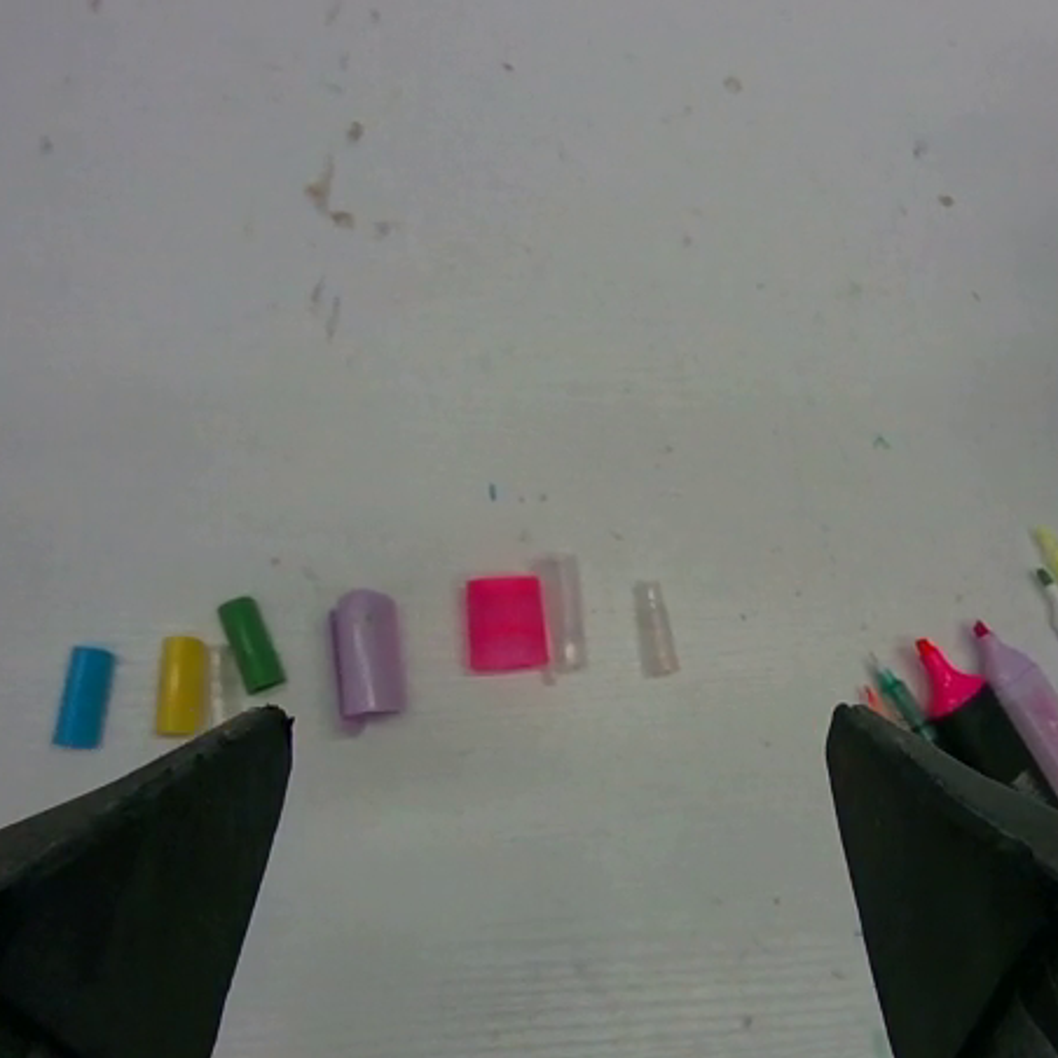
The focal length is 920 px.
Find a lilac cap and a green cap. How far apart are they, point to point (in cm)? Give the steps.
Lilac cap: pixel (363, 619), depth ≈ 28.8 cm
Green cap: pixel (249, 642), depth ≈ 29.1 cm
Offset in the image plane ≈ 3.8 cm
Depth offset = 29.1 − 28.8 = 0.3 cm
Straight-line distance = √(offset in the image plane² + depth offset²) = √(3.8² + 0.3²) = 3.8 cm
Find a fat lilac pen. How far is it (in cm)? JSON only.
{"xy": [1031, 701], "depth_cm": 34.4}
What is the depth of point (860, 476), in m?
0.364
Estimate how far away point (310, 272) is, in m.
0.330
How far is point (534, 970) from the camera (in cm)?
29.6
